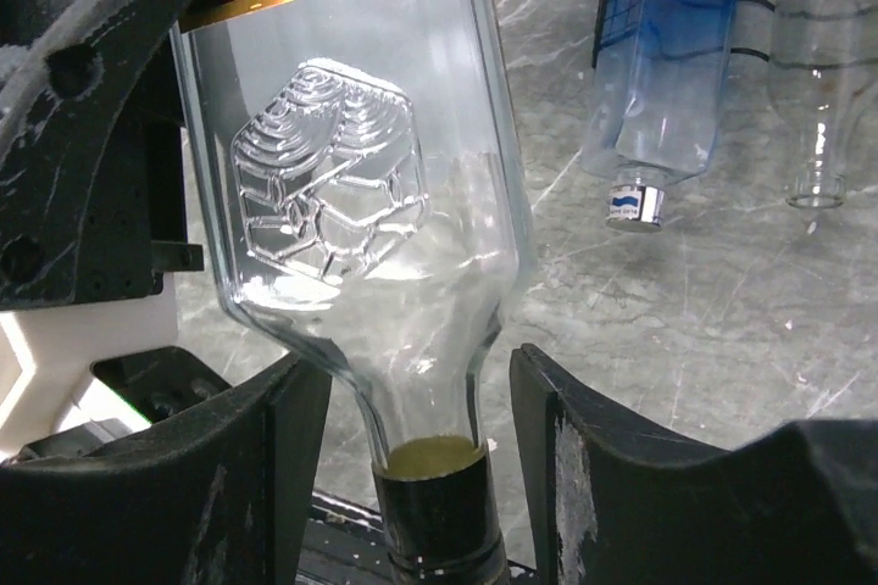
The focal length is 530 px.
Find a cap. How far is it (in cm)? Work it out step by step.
Location: (634, 216)
Edge pixels: (609, 205), (660, 211)
Size in the image = sqrt((660 - 609)**2 + (211 - 205)**2) = 51 px
Actual size ~ 2.9 cm
Distance from the camera = focal length * actual size / size in the image = 530 * 2.9 / 51 = 30.1 cm
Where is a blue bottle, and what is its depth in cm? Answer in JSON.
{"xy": [662, 49], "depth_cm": 30.0}
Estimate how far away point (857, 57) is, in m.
0.319
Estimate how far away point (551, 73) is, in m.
0.384
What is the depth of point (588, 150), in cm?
34.3
